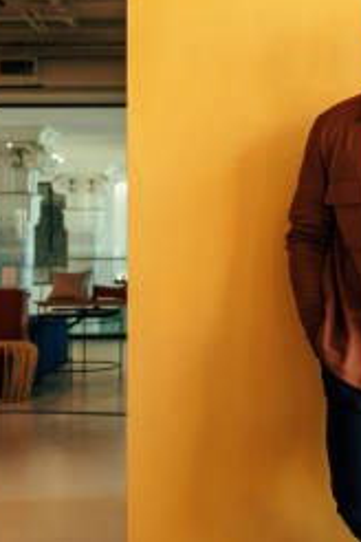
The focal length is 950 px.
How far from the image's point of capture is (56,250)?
13.1m

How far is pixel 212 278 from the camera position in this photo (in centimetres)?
262

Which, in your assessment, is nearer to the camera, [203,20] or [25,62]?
[203,20]

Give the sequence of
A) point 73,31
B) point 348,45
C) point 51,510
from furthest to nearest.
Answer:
point 73,31 > point 51,510 > point 348,45

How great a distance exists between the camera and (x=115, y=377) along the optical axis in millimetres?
9148

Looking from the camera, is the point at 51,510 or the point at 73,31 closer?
the point at 51,510

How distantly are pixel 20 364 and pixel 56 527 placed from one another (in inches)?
132

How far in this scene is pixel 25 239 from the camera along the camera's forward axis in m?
13.0

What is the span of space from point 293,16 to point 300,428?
1.13 metres

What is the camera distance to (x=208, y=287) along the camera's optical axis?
2622 millimetres

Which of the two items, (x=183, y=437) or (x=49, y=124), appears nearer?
(x=183, y=437)

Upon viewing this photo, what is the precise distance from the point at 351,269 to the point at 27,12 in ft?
30.9

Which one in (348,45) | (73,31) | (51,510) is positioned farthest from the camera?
(73,31)

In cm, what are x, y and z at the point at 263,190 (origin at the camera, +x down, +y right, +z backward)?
(-22, 23, -260)

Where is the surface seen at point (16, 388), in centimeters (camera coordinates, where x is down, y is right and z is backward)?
(88, -123, -752)

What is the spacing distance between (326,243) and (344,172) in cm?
20

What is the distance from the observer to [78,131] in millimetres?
13090

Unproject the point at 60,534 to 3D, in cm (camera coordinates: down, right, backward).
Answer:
(107, -48, -412)

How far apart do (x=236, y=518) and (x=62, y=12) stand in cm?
913

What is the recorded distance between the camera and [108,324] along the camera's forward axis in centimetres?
1313

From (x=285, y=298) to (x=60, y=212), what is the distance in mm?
10657

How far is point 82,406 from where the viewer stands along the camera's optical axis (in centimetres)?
743

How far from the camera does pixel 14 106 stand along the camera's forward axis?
13001 mm
